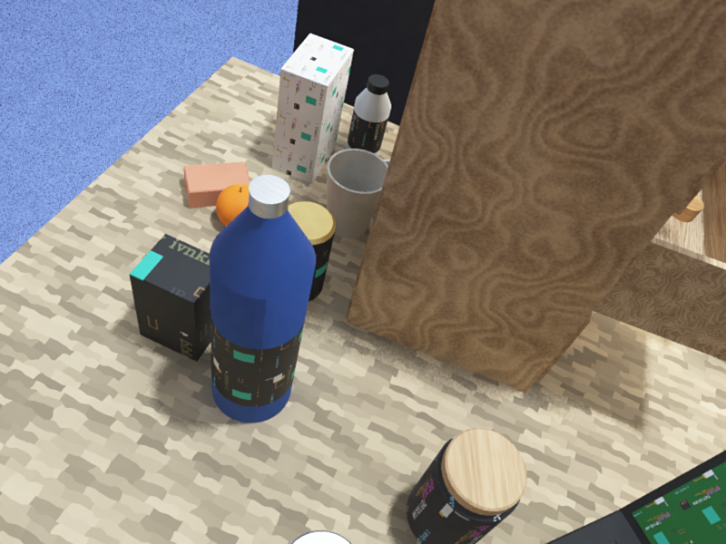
<question>How far back from the lens is the box at 174,296 (m)?</question>
<answer>Approximately 0.621 metres.</answer>
<question>Work out how far the bottle at 258,304 is from the camera's viewpoint. Report lengths in m.</question>
<answer>Approximately 0.498 metres.</answer>
<question>Depth estimate for the jar at 466,489, please. Report lengths in m.</question>
<answer>Approximately 0.525 metres.</answer>
<question>what's the real distance pixel 684,62 to the cup at 357,178
Report lengths in m.</question>
<answer>Approximately 0.490 metres.</answer>
<question>Okay, the cup at 357,178 versus pixel 684,62: which one's closer to the camera?</question>
<answer>Pixel 684,62.</answer>
